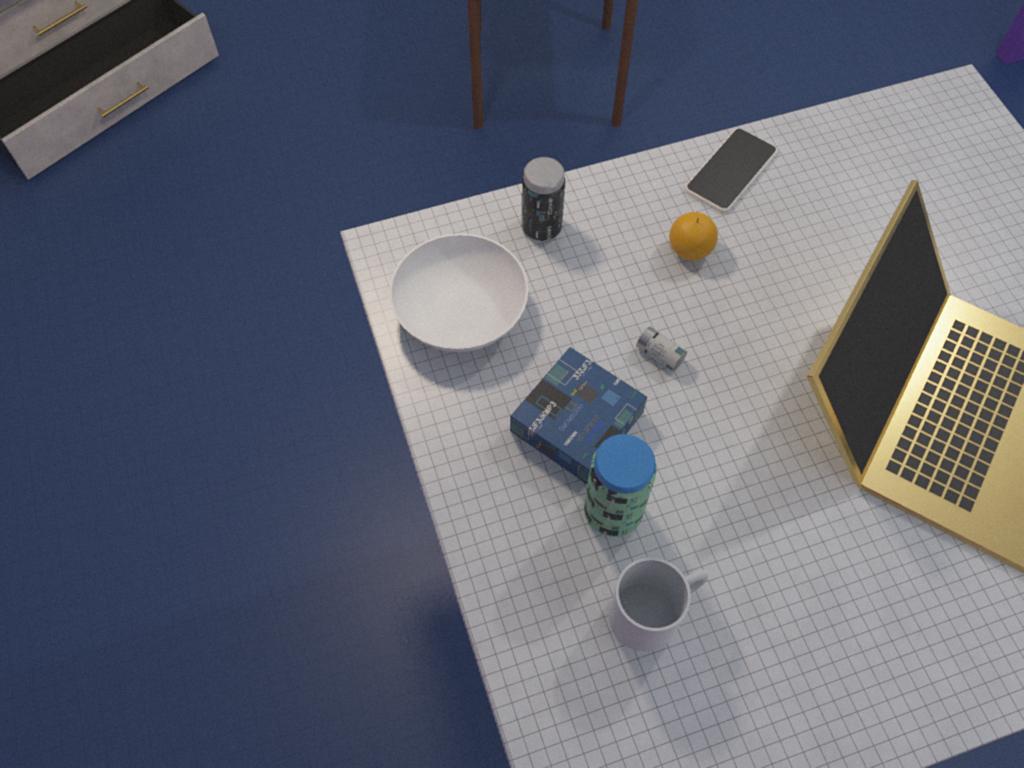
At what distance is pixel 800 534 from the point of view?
1199mm

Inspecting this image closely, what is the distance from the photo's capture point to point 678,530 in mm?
1201

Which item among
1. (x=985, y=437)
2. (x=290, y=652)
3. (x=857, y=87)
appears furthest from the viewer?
(x=857, y=87)

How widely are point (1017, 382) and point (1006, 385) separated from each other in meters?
0.02

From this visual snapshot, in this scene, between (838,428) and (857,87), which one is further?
(857,87)

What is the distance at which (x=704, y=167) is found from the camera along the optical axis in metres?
1.47

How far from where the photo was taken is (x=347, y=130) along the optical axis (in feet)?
8.76

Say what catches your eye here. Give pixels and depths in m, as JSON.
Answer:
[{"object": "jar", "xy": [543, 198], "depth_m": 1.324}, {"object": "battery", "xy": [661, 348], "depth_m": 1.291}]

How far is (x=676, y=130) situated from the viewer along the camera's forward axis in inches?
105.18

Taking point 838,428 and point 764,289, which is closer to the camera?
point 838,428

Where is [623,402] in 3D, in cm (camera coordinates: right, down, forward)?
(14.2, 2.3, 123.5)

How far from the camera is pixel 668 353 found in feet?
4.22

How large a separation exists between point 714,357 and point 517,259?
0.983 ft

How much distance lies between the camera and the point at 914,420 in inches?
49.59

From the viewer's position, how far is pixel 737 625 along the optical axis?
1.14 meters

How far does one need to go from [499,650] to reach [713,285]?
593 mm

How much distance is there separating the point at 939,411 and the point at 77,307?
1989mm

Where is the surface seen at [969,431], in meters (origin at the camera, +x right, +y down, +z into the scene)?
(0.589, 0.061, 1.253)
